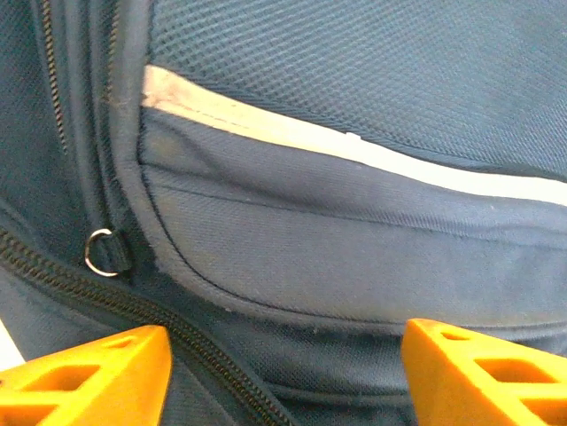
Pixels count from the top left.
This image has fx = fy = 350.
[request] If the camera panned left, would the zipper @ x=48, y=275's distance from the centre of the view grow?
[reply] No
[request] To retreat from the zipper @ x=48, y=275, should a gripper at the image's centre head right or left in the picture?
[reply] Right
